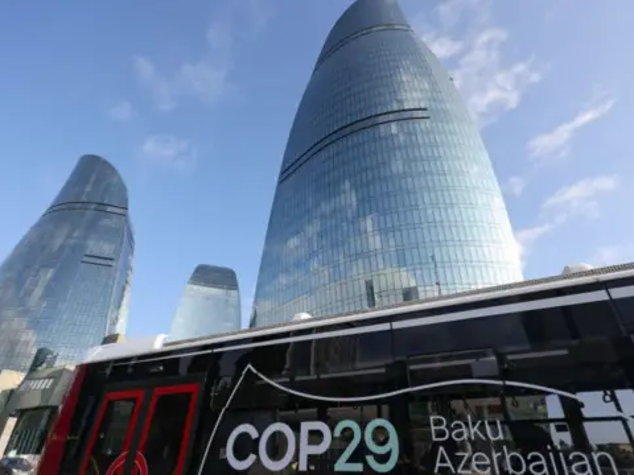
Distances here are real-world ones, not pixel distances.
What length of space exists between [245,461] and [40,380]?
60.0 metres

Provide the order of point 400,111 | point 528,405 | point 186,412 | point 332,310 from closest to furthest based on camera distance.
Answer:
point 528,405, point 186,412, point 332,310, point 400,111

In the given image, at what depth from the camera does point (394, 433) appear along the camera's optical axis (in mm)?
3954

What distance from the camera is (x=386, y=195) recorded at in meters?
59.3

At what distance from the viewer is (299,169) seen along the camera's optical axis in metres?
78.8

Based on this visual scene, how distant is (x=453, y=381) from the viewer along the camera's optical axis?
3.91 meters

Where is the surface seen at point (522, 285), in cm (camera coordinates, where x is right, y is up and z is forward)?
(265, -61, 446)

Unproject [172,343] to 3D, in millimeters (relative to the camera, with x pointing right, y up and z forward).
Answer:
(-2722, -2005, 6758)

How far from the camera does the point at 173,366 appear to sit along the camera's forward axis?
611cm

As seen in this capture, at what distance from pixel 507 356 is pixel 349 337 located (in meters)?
1.95

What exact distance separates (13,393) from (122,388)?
61.4m

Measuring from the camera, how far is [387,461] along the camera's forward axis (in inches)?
152

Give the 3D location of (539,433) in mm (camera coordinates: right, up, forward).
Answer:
(2160, -1895, 3356)

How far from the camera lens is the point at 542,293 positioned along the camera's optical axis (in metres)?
3.97

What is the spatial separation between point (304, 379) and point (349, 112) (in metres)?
74.1

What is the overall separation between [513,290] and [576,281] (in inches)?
25.5

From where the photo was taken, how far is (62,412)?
6.98m

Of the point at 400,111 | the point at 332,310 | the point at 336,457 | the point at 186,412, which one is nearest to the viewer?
the point at 336,457

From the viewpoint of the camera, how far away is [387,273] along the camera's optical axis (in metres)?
53.7

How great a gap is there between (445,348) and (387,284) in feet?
165

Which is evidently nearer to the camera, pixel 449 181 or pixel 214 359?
pixel 214 359

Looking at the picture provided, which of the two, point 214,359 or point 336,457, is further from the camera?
point 214,359
